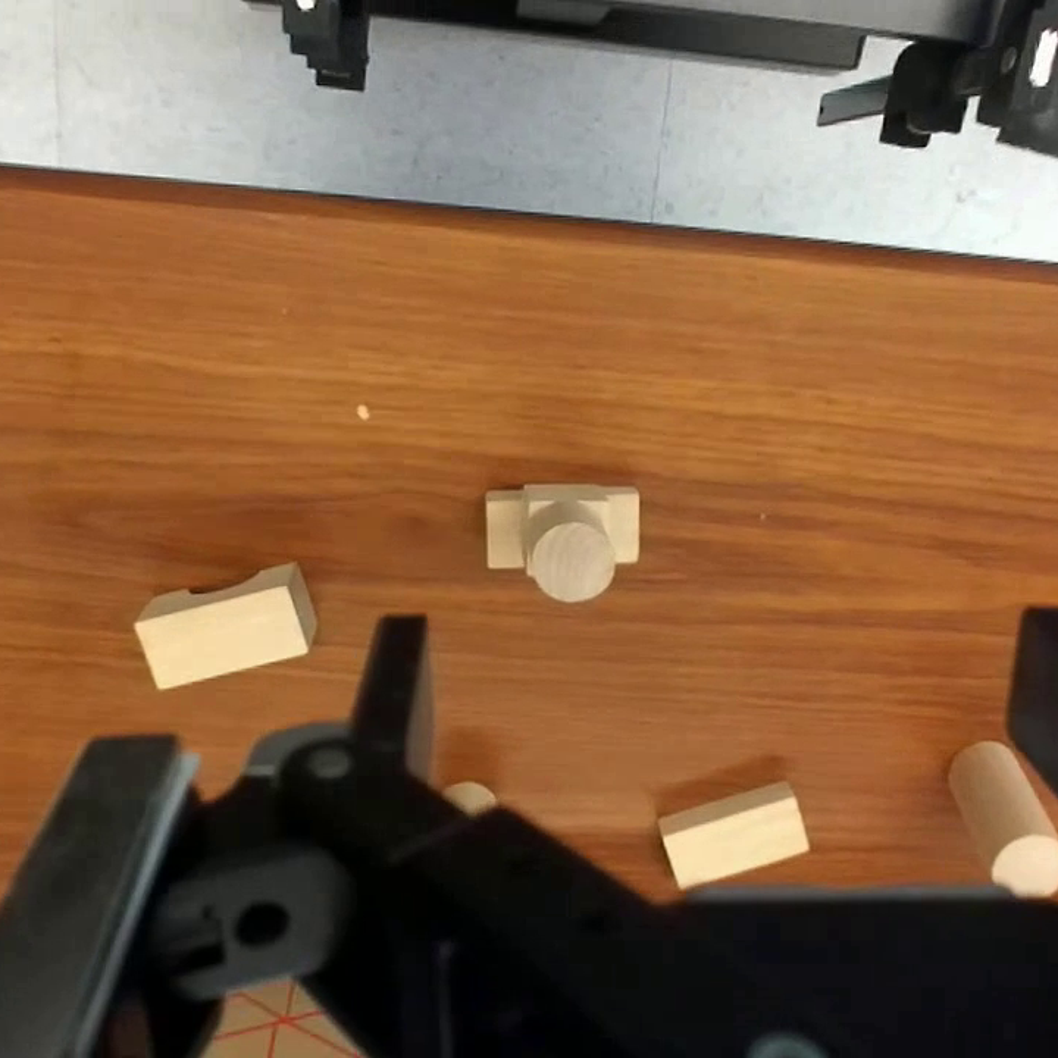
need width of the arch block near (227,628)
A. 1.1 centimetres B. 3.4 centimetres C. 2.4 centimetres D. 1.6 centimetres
B. 3.4 centimetres
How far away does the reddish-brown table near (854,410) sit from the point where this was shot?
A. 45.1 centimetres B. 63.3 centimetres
A. 45.1 centimetres
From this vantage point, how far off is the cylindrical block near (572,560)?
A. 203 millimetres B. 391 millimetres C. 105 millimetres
B. 391 millimetres
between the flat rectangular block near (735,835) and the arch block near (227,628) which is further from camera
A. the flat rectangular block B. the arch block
A. the flat rectangular block
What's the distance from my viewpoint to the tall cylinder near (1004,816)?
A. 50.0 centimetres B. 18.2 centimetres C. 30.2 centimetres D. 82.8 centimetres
A. 50.0 centimetres
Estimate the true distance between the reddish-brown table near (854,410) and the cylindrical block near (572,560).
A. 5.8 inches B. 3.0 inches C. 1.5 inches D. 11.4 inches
A. 5.8 inches
